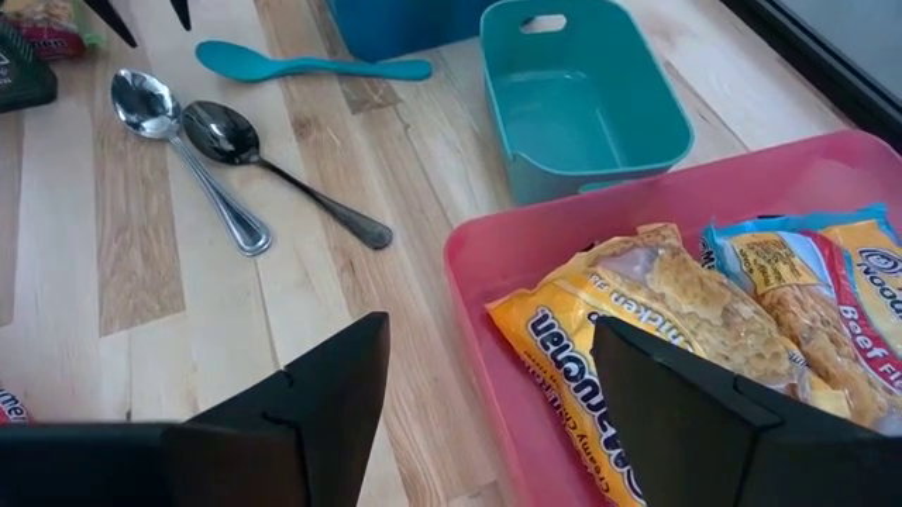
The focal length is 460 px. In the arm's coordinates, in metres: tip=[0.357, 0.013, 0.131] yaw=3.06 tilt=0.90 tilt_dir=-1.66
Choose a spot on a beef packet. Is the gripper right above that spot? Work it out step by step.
Beef packet: at (815, 262)
Going straight down, the gripper lands at: (467, 437)
Error right in the image ≈ 0.172 m
Error up in the image ≈ 0.075 m
Image right, in the arm's axes = (cos(yaw), sin(yaw)) = (cos(3.06), sin(3.06)) = (-0.997, 0.082)
Image up, in the arm's axes = (-sin(yaw), cos(yaw)) = (-0.082, -0.997)
Move = error right × image right + error up × image up = 0.172 × (-0.997, 0.082) + 0.075 × (-0.082, -0.997) = (-0.178, -0.061) m
Target = tip + move = (0.357, 0.013) + (-0.178, -0.061) = (0.179, -0.048) m
Distance to move = √((-0.178)² + (-0.061)²) = 0.188 m
Lined up (within 0.02 m)? 0.188 ≥ 0.02, so no
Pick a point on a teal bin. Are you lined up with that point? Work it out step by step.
Teal bin: at (594, 126)
Going straight down, the gripper lands at: (467, 437)
Error right in the image ≈ 0.095 m
Error up in the image ≈ 0.215 m
Image right, in the arm's axes = (cos(yaw), sin(yaw)) = (cos(3.06), sin(3.06)) = (-0.997, 0.082)
Image up, in the arm's axes = (-sin(yaw), cos(yaw)) = (-0.082, -0.997)
Move = error right × image right + error up × image up = 0.095 × (-0.997, 0.082) + 0.215 × (-0.082, -0.997) = (-0.112, -0.207) m
Target = tip + move = (0.357, 0.013) + (-0.112, -0.207) = (0.245, -0.194) m
Distance to move = √((-0.112)² + (-0.207)²) = 0.235 m
Lined up (within 0.02 m)? 0.235 ≥ 0.02, so no
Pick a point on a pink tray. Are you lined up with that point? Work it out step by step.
Pink tray: at (828, 173)
Going straight down, the gripper lands at: (467, 437)
Error right in the image ≈ 0.211 m
Error up in the image ≈ 0.140 m
Image right, in the arm's axes = (cos(yaw), sin(yaw)) = (cos(3.06), sin(3.06)) = (-0.997, 0.082)
Image up, in the arm's axes = (-sin(yaw), cos(yaw)) = (-0.082, -0.997)
Move = error right × image right + error up × image up = 0.211 × (-0.997, 0.082) + 0.140 × (-0.082, -0.997) = (-0.222, -0.122) m
Target = tip + move = (0.357, 0.013) + (-0.222, -0.122) = (0.135, -0.109) m
Distance to move = √((-0.222)² + (-0.122)²) = 0.253 m
Lined up (within 0.02 m)? 0.253 ≥ 0.02, so no
